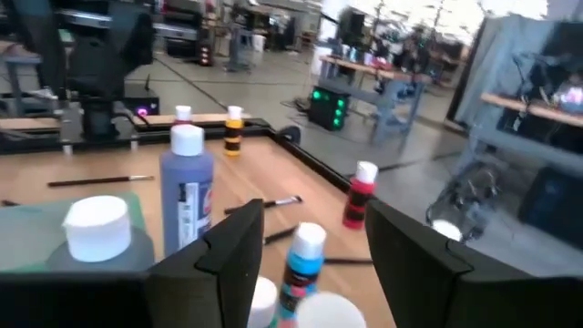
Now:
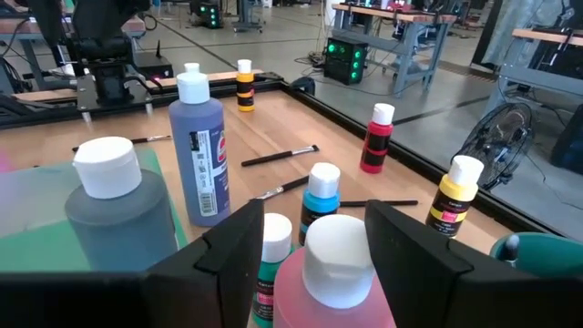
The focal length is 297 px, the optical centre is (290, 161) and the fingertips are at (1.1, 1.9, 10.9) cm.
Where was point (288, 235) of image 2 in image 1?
[272, 302]
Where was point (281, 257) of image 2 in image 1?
[264, 324]
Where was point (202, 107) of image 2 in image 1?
[194, 160]
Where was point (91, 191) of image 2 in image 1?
[77, 254]
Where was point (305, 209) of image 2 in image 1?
[289, 269]
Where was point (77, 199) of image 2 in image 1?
[60, 258]
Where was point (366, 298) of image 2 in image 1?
out of view
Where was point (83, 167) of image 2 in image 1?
[73, 229]
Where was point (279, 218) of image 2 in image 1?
[265, 283]
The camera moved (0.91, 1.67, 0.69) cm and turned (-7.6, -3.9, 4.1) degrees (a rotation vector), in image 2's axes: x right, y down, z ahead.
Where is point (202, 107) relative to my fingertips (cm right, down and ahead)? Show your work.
Same point in image 1: (194, 160)
Lens distortion: small
With the camera's turn undone = (194, 160) rotated by (7.6, 3.9, -4.1) degrees = (214, 127)
Shift in y = 127 - 107 = 20 px
Pixels from centre = 127 - 161 = -34 px
Depth = (focal length * move down - pixels from centre * move ahead) / shift = (297 * 1.67 - (-34) * 0.69) / 20 = (495.99 - (-23.46)) / 20 = 519.45 / 20 = 26.0 cm
Right of the camera = (x - centre x) * depth / focal length = (202 - 290) * 26.0 / 297 = -7.7 cm
Down from the camera = (y - centre y) * depth / focal length = (107 - 161) * 26.0 / 297 = -4.7 cm
Offset = (right, down, depth) - fingertips = (-7.7, -4.7, 26.0) - (1.1, 1.9, 10.9) = (-8.8, -6.6, 15.1) cm
Would closing now pinch that exact spot? no
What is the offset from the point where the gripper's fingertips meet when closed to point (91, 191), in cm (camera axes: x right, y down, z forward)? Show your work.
Same point in image 1: (77, 254)
Lens distortion: small
With the camera's turn undone = (77, 254) rotated by (7.6, 3.9, -4.1) degrees = (118, 222)
Shift in y = 222 - 191 = 31 px
Pixels from centre = 222 - 161 = 61 px
Depth = (focal length * move down - pixels from centre * move ahead) / shift = (297 * 1.67 - 61 * 0.69) / 31 = (495.99 - 42.09) / 31 = 453.9 / 31 = 14.6 cm
Right of the camera = (x - centre x) * depth / focal length = (91 - 290) * 14.6 / 297 = -9.8 cm
Down from the camera = (y - centre y) * depth / focal length = (191 - 161) * 14.6 / 297 = 1.5 cm
Offset = (right, down, depth) - fingertips = (-9.8, 1.5, 14.6) - (1.1, 1.9, 10.9) = (-10.9, -0.4, 3.7) cm
Would closing now pinch that exact spot? no
